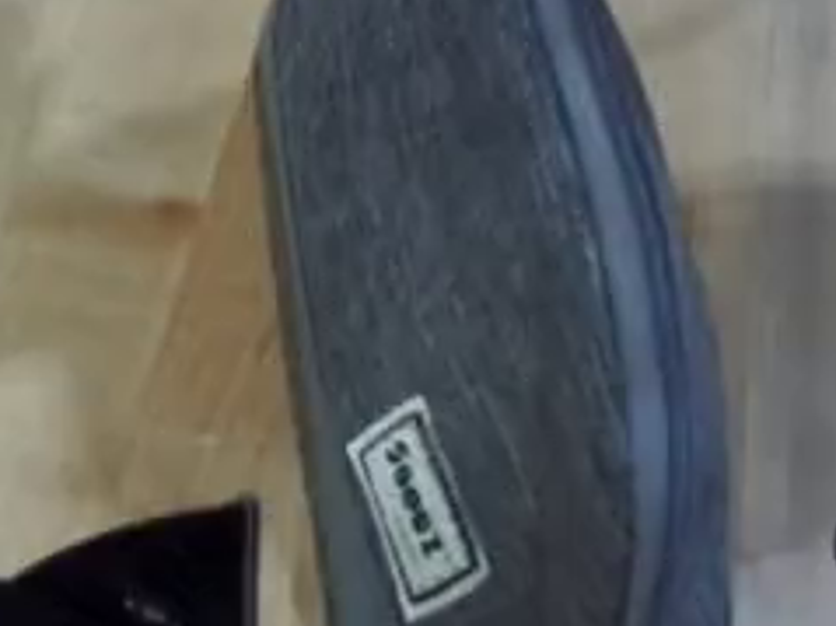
Query: What's the depth of the white label in this frame? Use mm. Tell me briefly.
Result: Looks like 222 millimeters.
Query: What size is the white label along its longest edge? Use mm. Answer in a sentence.
Result: It comes to about 35 millimeters.
Query: Distance of the grey bag from the lens? Use mm. Tell me briefly.
Result: Looks like 219 millimeters.
